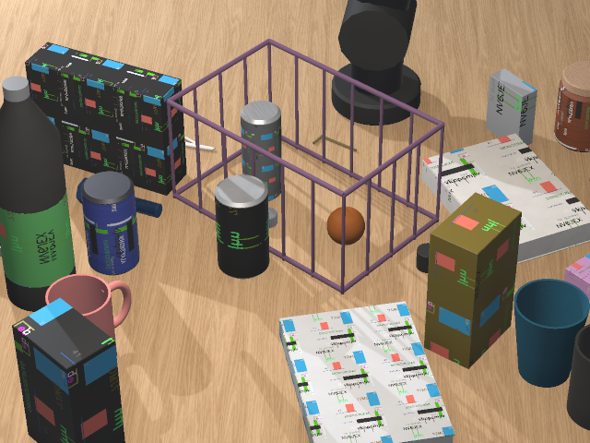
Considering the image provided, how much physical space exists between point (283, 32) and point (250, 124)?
1.457 ft

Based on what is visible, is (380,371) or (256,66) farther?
(256,66)

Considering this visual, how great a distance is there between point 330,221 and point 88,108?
0.362 meters

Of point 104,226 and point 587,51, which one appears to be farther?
point 587,51

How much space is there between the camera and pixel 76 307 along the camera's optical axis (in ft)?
6.625

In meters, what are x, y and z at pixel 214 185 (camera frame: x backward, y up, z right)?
(-2.286, 0.050, -0.110)

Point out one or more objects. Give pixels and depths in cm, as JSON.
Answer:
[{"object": "box", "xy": [110, 114], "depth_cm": 222.7}]

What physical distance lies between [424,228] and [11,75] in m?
0.701

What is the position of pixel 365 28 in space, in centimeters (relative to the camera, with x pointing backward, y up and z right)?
(-230.2, 26.4, 9.7)

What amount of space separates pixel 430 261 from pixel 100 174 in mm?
443

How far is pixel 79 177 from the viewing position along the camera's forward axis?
2.301 m

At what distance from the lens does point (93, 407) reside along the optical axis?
1.822 m

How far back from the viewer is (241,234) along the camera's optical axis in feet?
6.830

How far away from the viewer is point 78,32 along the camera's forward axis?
2.590m

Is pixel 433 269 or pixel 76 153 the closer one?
pixel 433 269

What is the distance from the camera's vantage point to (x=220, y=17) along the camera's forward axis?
8.598 feet

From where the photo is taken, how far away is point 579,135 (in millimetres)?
2315

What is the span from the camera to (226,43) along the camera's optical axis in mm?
2563
